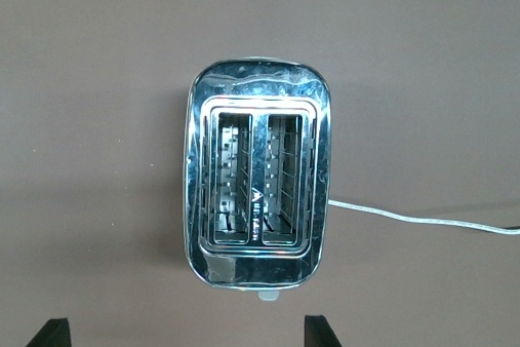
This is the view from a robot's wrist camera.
breadth of the chrome toaster = 6.0 inches.
est. length of the chrome toaster = 9.6 inches.
